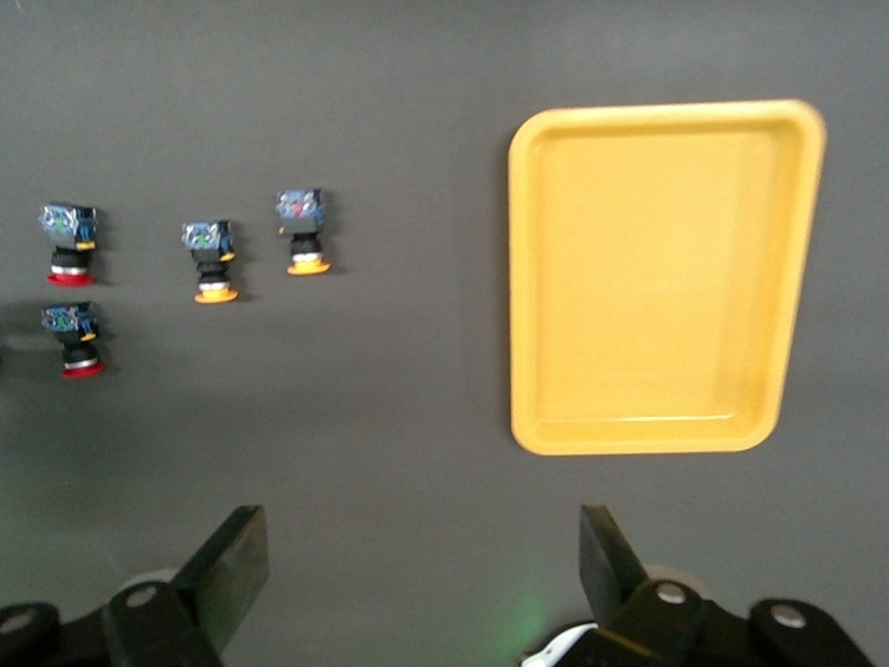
### Tell me if the yellow tray at (x=661, y=218) would slide into a 10 cm opening without touching the sides.
No.

### distance from camera to the yellow tray at (x=661, y=218) in cm?
Estimated at 50.3 cm.

